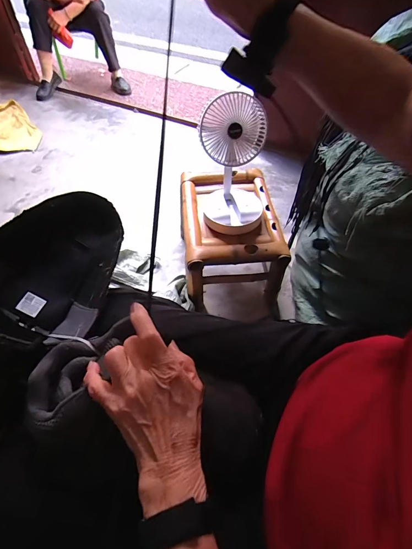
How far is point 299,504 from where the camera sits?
0.277 metres

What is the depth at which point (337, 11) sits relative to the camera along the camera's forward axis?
36.79 inches

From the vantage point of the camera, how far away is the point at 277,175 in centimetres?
141.1

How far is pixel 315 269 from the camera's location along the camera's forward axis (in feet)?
2.671

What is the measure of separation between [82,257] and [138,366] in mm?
223

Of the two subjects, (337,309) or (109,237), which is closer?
(109,237)

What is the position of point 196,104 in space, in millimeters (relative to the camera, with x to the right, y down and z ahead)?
(-63, -1151, 2009)

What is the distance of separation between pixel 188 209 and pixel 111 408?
661mm

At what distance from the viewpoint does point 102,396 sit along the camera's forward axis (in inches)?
12.14

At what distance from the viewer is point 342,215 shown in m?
0.655

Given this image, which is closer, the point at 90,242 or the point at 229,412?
the point at 229,412

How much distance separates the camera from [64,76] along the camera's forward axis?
2.214 metres

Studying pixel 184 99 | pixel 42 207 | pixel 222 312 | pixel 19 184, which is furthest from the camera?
pixel 184 99

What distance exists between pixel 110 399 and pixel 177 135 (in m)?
1.783

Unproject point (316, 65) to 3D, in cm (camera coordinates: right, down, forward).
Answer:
(12.8, -24.2, 33.6)

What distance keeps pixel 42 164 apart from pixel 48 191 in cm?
18.1

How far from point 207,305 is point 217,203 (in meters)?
0.322

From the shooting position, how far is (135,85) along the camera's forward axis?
209.3 cm

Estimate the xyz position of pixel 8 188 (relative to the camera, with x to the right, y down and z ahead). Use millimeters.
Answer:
(-862, -379, 1365)

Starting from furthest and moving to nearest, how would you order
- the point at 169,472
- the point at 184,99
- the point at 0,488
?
the point at 184,99 → the point at 0,488 → the point at 169,472

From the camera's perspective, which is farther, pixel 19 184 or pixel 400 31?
pixel 19 184

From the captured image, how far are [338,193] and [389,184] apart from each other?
0.116 metres

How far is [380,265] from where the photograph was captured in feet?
2.180
